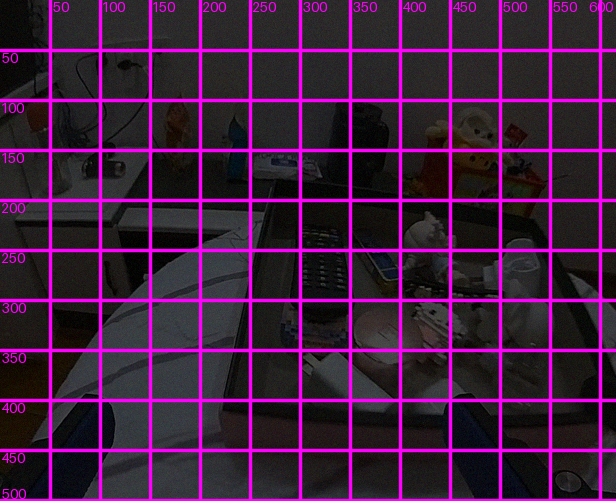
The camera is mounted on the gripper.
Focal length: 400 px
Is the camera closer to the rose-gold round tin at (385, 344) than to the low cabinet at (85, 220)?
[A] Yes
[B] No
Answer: [A] Yes
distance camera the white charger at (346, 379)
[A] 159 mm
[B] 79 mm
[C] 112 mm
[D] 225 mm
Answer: [D] 225 mm
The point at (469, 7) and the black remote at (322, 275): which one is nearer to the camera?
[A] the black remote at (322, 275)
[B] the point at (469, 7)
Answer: [A] the black remote at (322, 275)
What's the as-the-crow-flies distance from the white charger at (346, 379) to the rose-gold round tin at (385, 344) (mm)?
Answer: 33 mm
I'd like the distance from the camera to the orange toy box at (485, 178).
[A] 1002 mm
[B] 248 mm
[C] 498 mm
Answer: [A] 1002 mm
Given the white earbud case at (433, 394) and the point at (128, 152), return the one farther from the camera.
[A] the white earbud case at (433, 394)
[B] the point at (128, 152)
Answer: [B] the point at (128, 152)
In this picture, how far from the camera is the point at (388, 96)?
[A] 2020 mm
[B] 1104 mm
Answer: [B] 1104 mm
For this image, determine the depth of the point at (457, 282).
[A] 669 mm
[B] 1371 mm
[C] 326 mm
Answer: [C] 326 mm
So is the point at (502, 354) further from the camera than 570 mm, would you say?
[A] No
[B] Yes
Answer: [A] No
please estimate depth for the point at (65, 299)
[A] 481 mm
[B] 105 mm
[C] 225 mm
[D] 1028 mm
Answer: [D] 1028 mm
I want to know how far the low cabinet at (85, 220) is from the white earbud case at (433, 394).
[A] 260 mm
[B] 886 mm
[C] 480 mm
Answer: [B] 886 mm
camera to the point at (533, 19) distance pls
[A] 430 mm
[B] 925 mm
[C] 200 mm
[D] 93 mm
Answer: [B] 925 mm
